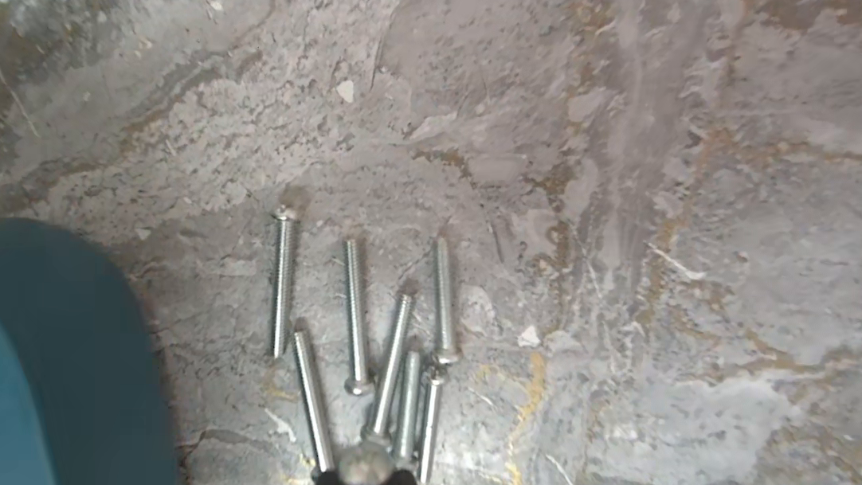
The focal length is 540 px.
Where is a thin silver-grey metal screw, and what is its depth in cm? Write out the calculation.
Pixel: (361, 383)
Edge pixels: (357, 240), (359, 395)
Size in the image = sqrt((359 - 357)^2 + (395 - 240)^2) = 155 px
Actual size: about 4.5 cm
Depth = focal length * actual size / size in the image = 540 * 4.5 / 155 = 15.7 cm
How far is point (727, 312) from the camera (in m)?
0.15
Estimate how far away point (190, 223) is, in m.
0.17
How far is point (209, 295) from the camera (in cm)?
16.8
